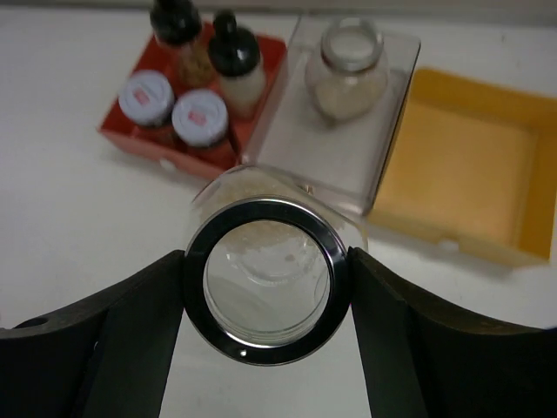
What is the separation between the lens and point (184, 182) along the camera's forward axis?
459 mm

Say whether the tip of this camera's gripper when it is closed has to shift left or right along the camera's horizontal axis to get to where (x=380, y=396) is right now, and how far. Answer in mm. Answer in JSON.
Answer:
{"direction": "right", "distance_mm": 36}

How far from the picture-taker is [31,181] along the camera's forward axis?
47.3 centimetres

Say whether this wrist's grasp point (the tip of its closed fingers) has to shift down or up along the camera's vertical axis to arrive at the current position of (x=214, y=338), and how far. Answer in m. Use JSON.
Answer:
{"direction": "down", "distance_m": 0.034}

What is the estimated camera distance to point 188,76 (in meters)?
0.466

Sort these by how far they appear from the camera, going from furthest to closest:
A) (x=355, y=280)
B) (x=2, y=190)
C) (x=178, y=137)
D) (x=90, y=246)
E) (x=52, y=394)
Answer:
1. (x=2, y=190)
2. (x=90, y=246)
3. (x=178, y=137)
4. (x=355, y=280)
5. (x=52, y=394)

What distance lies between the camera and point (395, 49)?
0.494 m

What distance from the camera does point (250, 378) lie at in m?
0.389

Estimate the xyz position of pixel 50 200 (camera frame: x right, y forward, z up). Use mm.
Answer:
(-312, 464, 15)

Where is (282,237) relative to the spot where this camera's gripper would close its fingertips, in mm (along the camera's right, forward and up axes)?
(6, 2, 8)

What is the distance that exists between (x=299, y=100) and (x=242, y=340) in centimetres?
39.9

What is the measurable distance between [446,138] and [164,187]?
38.1 cm

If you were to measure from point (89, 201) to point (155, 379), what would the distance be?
16.47 inches

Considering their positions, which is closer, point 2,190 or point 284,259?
point 284,259

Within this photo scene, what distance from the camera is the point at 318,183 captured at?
0.446m

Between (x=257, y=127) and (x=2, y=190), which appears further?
(x=2, y=190)

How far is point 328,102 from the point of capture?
43.3 cm

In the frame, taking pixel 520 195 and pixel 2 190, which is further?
pixel 2 190

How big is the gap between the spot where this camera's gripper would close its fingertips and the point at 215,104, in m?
0.272

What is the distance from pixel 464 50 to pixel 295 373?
0.490 meters

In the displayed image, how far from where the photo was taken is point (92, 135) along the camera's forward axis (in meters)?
0.487

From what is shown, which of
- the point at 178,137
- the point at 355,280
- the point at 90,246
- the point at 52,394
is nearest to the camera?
the point at 52,394

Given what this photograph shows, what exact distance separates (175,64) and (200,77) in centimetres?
3.9

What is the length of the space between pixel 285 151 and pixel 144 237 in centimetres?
21.5

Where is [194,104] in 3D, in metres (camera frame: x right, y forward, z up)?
(-0.094, 0.378, 0.118)

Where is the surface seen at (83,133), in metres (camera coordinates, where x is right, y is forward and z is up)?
(-0.281, 0.488, 0.111)

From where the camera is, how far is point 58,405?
0.214 ft
